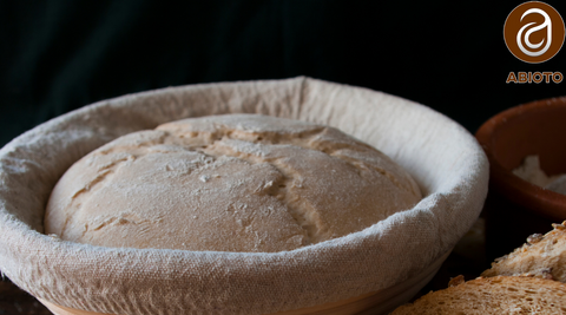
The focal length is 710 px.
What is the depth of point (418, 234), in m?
0.312
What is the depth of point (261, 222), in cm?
33.1
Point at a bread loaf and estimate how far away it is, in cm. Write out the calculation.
Position in the image: (229, 185)
Opposite edges: (52, 196), (409, 178)
Apparent span = √((409 - 52)² + (196 - 178)²) = 357 px
Actual span ≈ 18.0 cm
Distance = focal length × actual span / apparent span = 710 × 18.0 / 357 = 35.8 cm
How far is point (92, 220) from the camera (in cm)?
34.2
